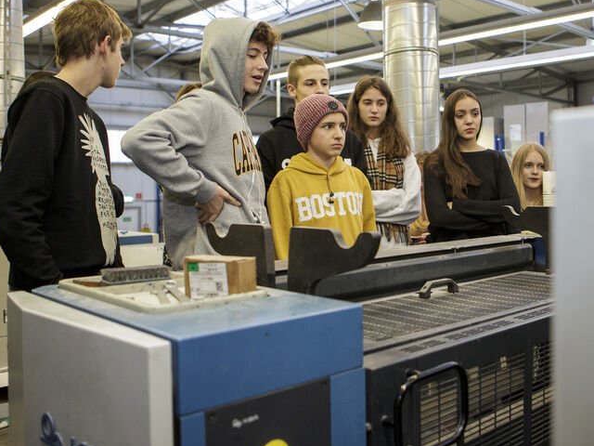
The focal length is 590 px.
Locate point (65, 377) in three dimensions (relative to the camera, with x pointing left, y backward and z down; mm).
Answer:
(289, -734, 193)

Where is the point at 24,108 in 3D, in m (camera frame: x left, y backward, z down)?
(0.57, -1.23, -0.24)

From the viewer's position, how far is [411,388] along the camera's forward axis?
0.80 meters

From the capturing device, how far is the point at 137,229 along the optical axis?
459 inches

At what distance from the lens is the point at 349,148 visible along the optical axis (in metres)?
2.09

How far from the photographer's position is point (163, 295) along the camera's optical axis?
0.82m

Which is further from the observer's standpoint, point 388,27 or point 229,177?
point 388,27

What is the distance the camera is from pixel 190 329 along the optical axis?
2.12 ft

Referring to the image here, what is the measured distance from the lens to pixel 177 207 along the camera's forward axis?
5.11 feet

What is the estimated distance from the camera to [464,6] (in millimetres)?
7728

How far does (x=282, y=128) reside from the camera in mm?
2100

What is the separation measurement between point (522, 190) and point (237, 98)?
1733 millimetres

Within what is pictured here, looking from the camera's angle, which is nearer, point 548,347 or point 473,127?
point 548,347

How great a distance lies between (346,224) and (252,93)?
0.47 meters

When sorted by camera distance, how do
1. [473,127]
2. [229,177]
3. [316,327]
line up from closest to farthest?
1. [316,327]
2. [229,177]
3. [473,127]

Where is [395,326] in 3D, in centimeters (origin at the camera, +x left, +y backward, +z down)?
(-17, -100, 18)

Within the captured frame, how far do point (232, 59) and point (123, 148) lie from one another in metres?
0.40

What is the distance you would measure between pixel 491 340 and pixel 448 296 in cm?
29

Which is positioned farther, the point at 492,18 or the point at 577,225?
the point at 492,18

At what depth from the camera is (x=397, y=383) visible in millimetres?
806

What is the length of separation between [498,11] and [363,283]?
7832 mm

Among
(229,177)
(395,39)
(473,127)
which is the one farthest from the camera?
(395,39)

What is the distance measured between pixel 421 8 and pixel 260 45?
8.70ft
